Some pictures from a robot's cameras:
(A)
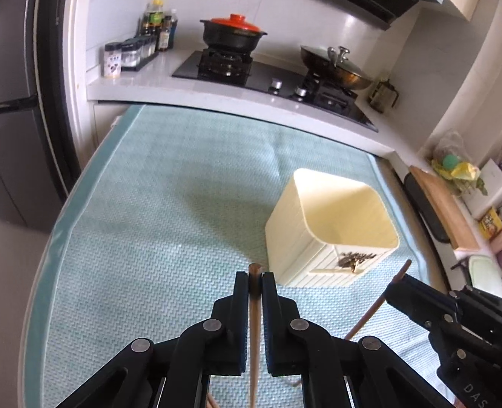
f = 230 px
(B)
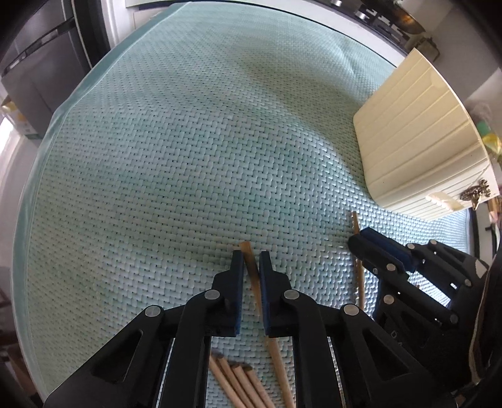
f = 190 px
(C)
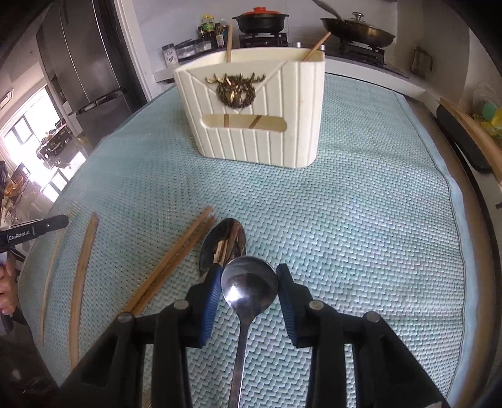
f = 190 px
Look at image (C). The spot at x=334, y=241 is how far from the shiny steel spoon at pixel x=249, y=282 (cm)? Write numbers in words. ten centimetres
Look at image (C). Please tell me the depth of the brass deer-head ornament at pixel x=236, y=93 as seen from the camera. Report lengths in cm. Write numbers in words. fifteen centimetres
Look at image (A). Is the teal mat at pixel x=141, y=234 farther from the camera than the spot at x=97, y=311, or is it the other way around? the teal mat at pixel x=141, y=234
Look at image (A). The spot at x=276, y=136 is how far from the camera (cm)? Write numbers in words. sixty-one centimetres
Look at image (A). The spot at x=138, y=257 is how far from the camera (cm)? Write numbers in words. thirty centimetres
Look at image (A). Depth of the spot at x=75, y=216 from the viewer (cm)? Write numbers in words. thirty-one centimetres
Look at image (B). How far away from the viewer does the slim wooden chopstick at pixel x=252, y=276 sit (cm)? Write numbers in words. twelve centimetres
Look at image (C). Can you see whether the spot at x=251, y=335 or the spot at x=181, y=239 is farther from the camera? the spot at x=181, y=239
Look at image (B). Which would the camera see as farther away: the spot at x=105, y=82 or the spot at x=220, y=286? the spot at x=105, y=82
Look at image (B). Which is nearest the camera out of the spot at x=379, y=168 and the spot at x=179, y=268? the spot at x=179, y=268
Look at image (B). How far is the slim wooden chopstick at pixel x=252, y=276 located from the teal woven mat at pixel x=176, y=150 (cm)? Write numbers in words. ten centimetres
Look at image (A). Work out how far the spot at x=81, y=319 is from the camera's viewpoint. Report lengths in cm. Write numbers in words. twenty-two centimetres
